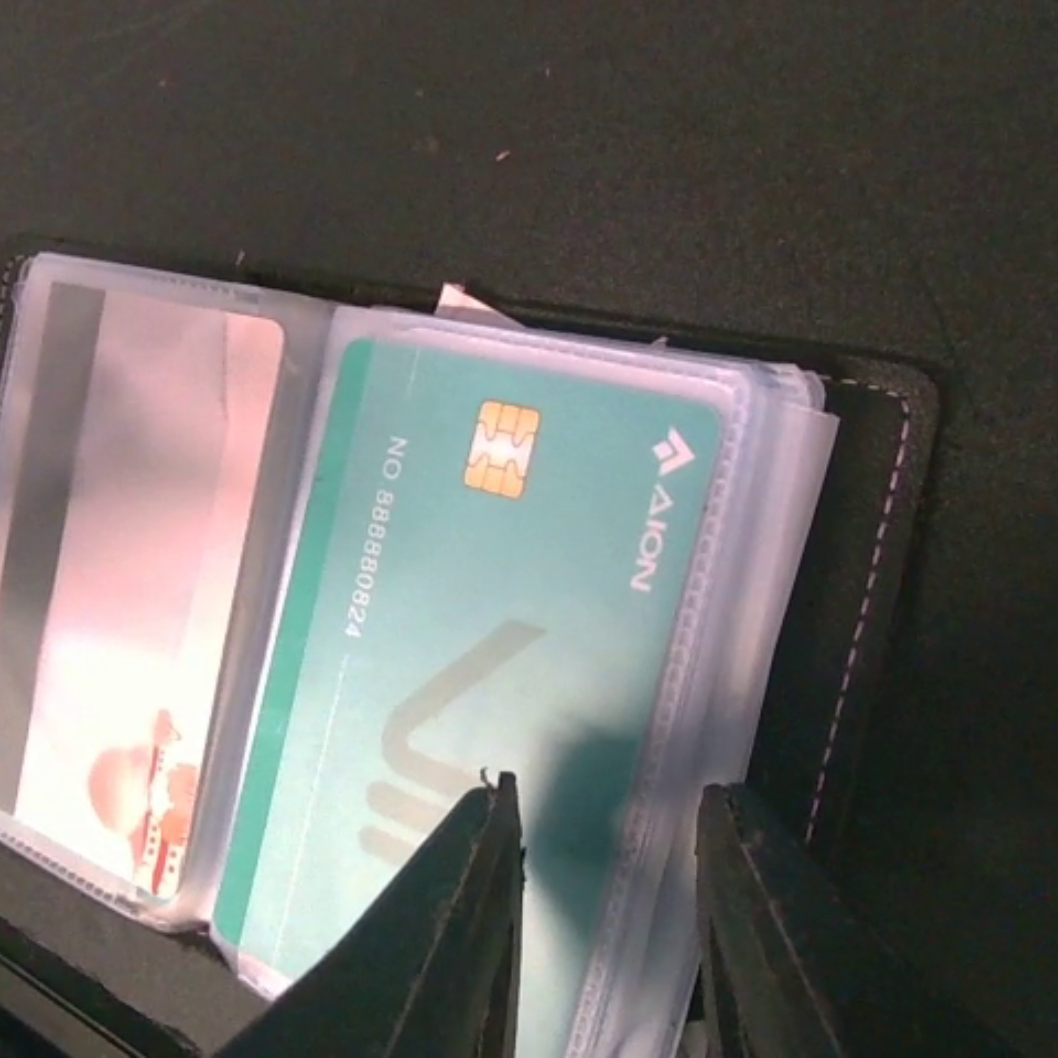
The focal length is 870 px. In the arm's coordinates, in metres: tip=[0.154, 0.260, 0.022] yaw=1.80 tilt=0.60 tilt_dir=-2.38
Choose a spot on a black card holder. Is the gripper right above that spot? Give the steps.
Black card holder: at (829, 651)
Where the gripper would land: (618, 824)
Error right in the image ≈ 0.023 m
Error up in the image ≈ 0.018 m
Image right, in the arm's axes = (cos(yaw), sin(yaw)) = (cos(1.80), sin(1.80)) = (-0.227, 0.974)
Image up, in the arm's axes = (-sin(yaw), cos(yaw)) = (-0.974, -0.227)
Move = error right × image right + error up × image up = 0.023 × (-0.227, 0.974) + 0.018 × (-0.974, -0.227) = (-0.023, 0.018) m
Goal = tip + move = (0.154, 0.260) + (-0.023, 0.018) = (0.131, 0.278) m
Length of the move = √((-0.023)² + 0.018²) = 0.029 m
Lined up (within 0.02 m)? 0.029 ≥ 0.02, so no
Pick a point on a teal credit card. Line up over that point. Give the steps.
Teal credit card: at (501, 516)
Where the gripper would land: (618, 824)
Error right in the image ≈ -0.014 m
Error up in the image ≈ 0.035 m
Image right, in the arm's axes = (cos(yaw), sin(yaw)) = (cos(1.80), sin(1.80)) = (-0.227, 0.974)
Image up, in the arm's axes = (-sin(yaw), cos(yaw)) = (-0.974, -0.227)
Move = error right × image right + error up × image up = -0.014 × (-0.227, 0.974) + 0.035 × (-0.974, -0.227) = (-0.031, -0.022) m
Goal = tip + move = (0.154, 0.260) + (-0.031, -0.022) = (0.123, 0.238) m
Length of the move = √((-0.031)² + (-0.022)²) = 0.038 m
Lined up already (within 0.02 m)? 0.038 ≥ 0.02, so no
